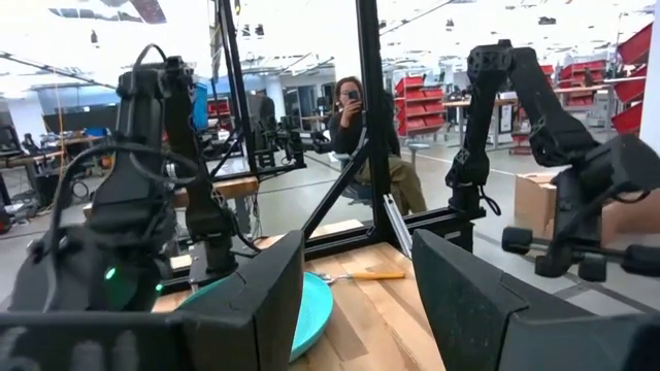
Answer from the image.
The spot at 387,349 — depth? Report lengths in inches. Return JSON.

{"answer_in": 17.5}

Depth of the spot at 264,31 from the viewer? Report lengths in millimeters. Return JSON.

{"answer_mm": 4952}

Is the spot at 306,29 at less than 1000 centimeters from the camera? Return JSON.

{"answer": true}

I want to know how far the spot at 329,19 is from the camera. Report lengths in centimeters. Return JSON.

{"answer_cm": 499.6}

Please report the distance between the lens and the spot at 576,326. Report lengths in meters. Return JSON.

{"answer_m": 0.046}

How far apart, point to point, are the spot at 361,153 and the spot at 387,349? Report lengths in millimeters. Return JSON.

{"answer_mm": 418}

